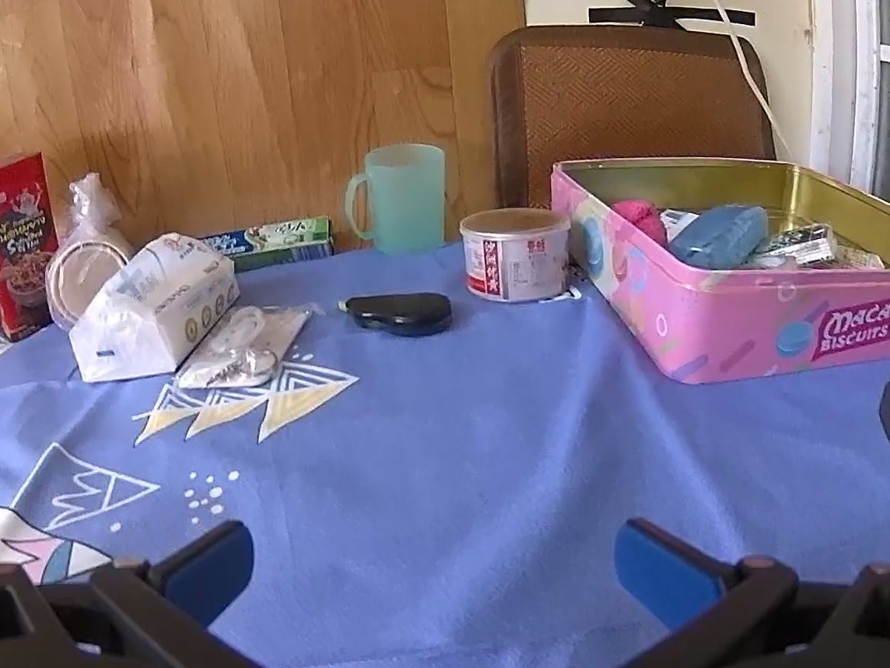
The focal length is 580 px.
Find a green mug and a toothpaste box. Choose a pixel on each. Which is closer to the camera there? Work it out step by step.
Green mug: at (404, 177), depth: about 52.7 cm
Toothpaste box: at (292, 240), depth: about 58.1 cm
Compare the depths: 52.7 < 58.1
Closer: green mug
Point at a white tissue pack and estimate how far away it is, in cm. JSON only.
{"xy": [153, 310], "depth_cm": 37.6}
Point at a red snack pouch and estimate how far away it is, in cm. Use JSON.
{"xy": [6, 205], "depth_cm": 44.1}
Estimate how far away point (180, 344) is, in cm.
38.7
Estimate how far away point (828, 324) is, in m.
0.295
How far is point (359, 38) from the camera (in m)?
0.540
